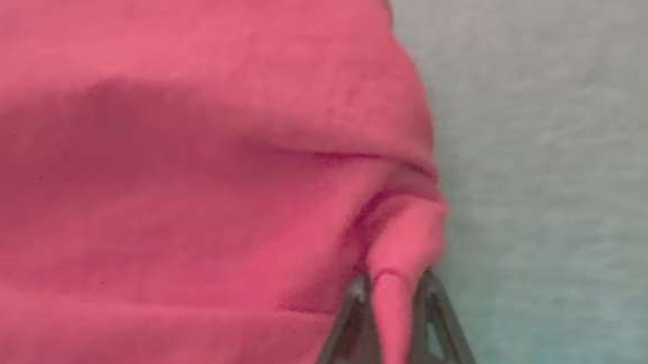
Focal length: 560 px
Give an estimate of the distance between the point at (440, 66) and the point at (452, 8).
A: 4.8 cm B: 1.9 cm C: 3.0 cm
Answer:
C
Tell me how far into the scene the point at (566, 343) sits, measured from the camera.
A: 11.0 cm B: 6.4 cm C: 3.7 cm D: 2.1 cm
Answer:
A
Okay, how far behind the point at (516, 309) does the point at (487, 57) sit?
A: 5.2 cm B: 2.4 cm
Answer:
A
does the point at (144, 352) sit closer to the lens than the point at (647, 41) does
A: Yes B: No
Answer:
A
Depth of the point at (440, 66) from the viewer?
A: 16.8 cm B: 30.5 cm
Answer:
A
